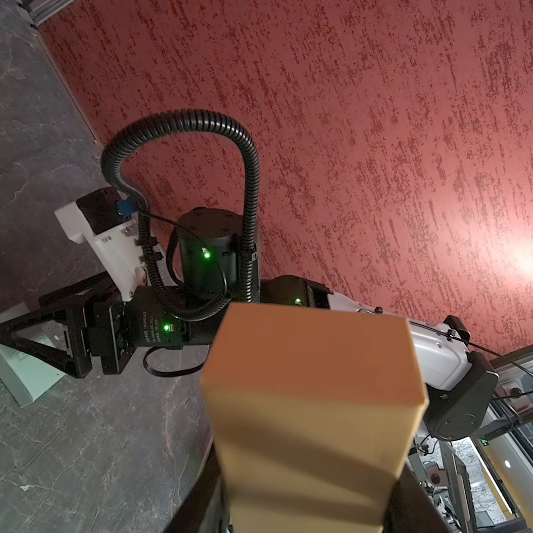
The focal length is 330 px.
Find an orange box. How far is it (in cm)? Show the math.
Location: (315, 394)
Opposite edges: (211, 421), (411, 439)
Size in the image = sqrt((411 - 211)**2 + (439 - 421)**2) = 201 px
True size ~ 4.5 cm
Depth = focal length * true size / size in the image = 330 * 4.5 / 201 = 7.4 cm
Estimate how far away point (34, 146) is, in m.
0.431
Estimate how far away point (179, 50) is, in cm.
59.8
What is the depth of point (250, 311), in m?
0.084
